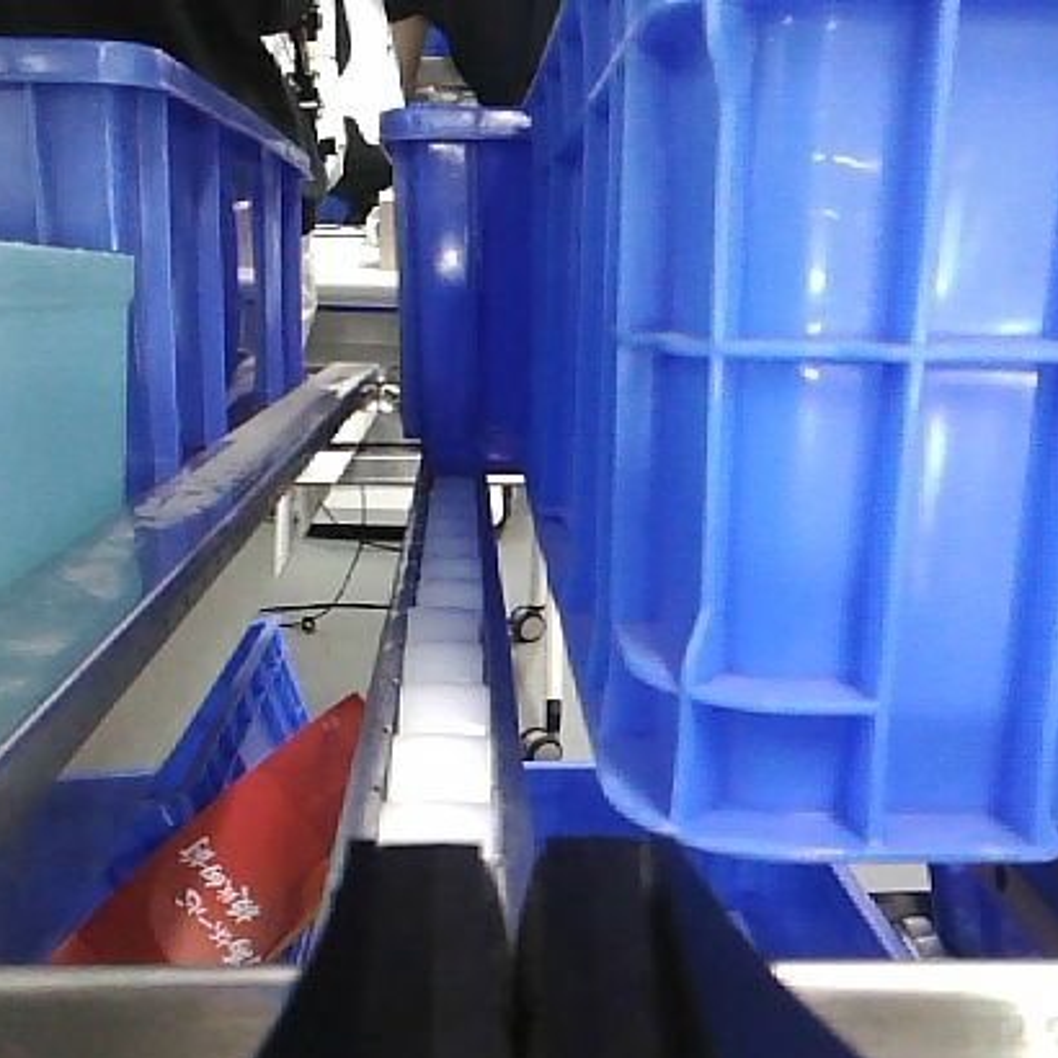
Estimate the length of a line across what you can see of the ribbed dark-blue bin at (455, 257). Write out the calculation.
Physical span ≈ 17.0 cm
Edge pixels: (455, 107), (455, 470)
Span in the image = 470 - 107 = 363 px
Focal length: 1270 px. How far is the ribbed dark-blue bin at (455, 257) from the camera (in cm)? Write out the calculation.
Distance = focal length × physical span / span in the image = 1270 × 17.0 / 363 = 59.5 cm
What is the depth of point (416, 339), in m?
0.63
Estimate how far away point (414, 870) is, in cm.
9.8
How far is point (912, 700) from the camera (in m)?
0.23
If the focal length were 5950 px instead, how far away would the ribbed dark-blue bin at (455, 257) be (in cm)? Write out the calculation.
Distance = focal length × physical span / span in the image = 5950 × 17.0 / 363 = 278.7 cm
